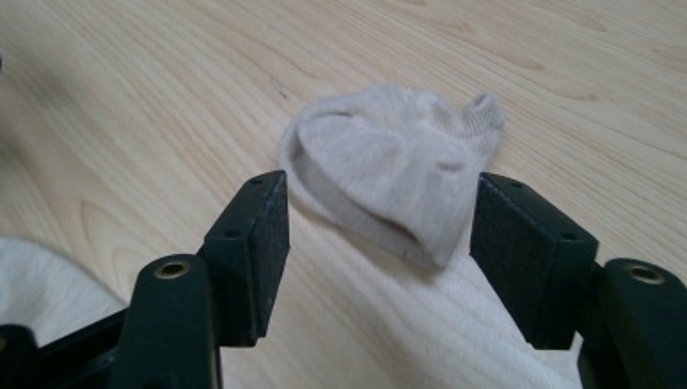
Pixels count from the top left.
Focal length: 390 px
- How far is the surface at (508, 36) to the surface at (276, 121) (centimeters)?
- roughly 15.0cm
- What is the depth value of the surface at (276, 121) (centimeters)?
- roughly 19.8cm
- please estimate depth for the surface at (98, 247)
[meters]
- roughly 0.166m
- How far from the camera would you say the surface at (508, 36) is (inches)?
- roughly 9.0in
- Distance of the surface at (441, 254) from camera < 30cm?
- yes
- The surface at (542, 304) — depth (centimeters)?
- roughly 7.4cm
